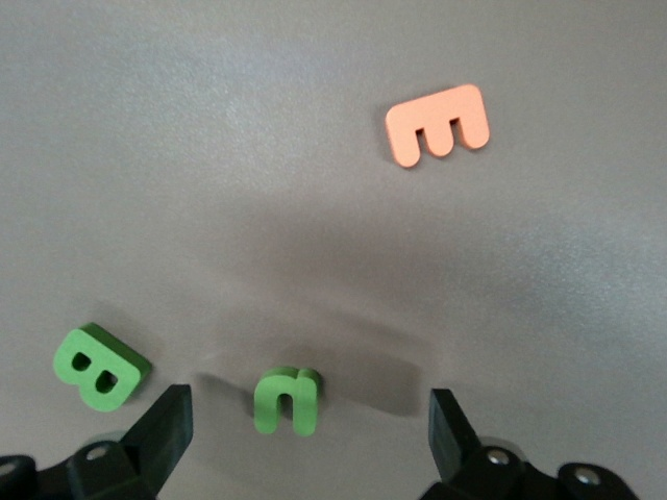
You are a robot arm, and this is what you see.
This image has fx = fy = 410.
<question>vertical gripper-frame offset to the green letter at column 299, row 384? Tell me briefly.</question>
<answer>1.5 centimetres up in the wrist view.</answer>
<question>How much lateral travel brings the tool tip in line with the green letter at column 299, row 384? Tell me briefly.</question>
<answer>About 0.3 centimetres to the left, I think.</answer>
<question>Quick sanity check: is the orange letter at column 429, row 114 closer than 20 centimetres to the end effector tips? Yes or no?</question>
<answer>Yes</answer>
